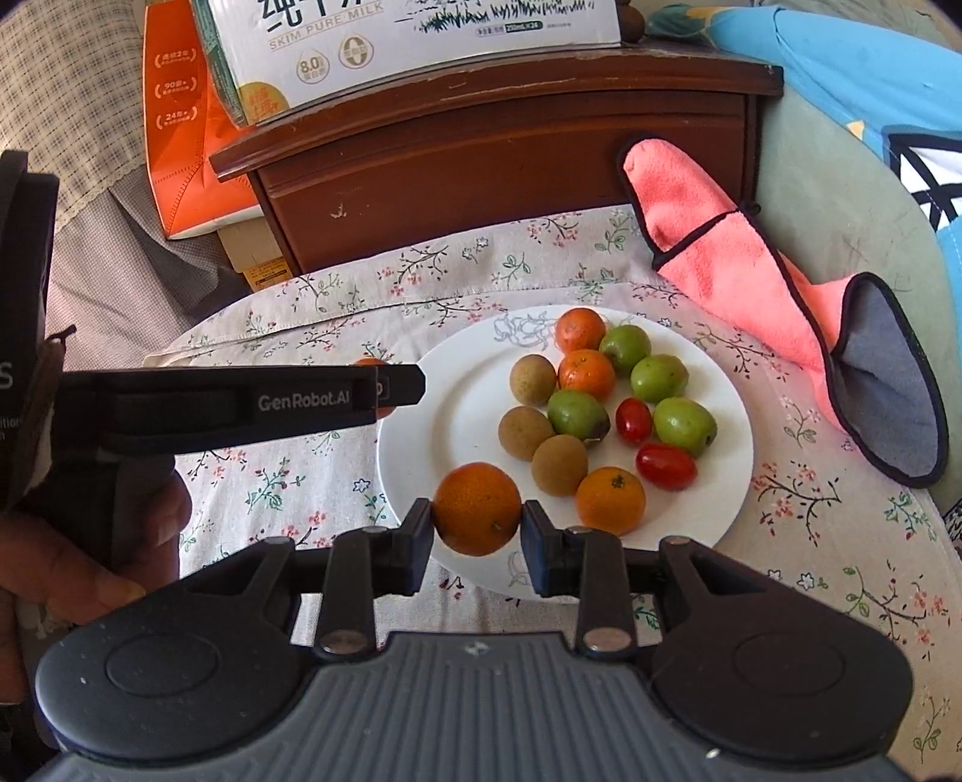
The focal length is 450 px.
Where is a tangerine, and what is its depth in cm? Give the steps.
Position in the image: (579, 329)
Edges: (554, 333), (605, 325)
Apparent size = sqrt((605 - 554)**2 + (333 - 325)**2) = 52 px
True size ~ 3.2 cm
Depth = focal length * true size / apparent size = 450 * 3.2 / 52 = 27.7 cm
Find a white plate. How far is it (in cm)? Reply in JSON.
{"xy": [428, 438], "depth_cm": 25.0}
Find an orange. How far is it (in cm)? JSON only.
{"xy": [609, 498], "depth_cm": 18.3}
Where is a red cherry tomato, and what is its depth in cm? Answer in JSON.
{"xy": [662, 465], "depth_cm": 19.8}
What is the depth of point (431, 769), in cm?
3.5
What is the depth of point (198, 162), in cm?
39.3
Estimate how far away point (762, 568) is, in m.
0.17
